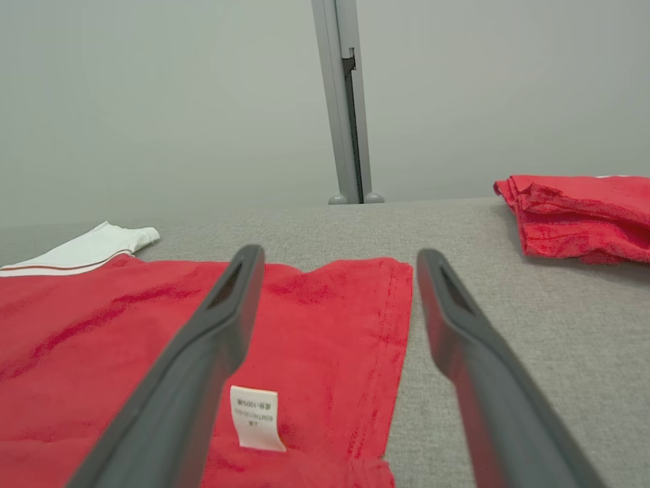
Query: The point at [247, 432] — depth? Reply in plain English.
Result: From the lens, the point at [247, 432] is about 18.6 cm away.
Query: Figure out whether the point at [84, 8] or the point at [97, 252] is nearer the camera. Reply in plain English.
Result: Out of the point at [97, 252] and the point at [84, 8], closest to the camera is the point at [97, 252].
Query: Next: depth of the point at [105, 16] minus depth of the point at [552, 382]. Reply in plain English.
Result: The depth of the point at [105, 16] exceeds that of the point at [552, 382] by 46.5 cm.
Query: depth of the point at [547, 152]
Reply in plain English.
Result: In this image, the depth of the point at [547, 152] is roughly 65.0 cm.
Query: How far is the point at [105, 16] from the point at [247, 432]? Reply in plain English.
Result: Between the point at [105, 16] and the point at [247, 432], the distance is 77.6 cm.
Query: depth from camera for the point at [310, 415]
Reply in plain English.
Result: The point at [310, 415] has a depth from the camera of 21.7 cm.
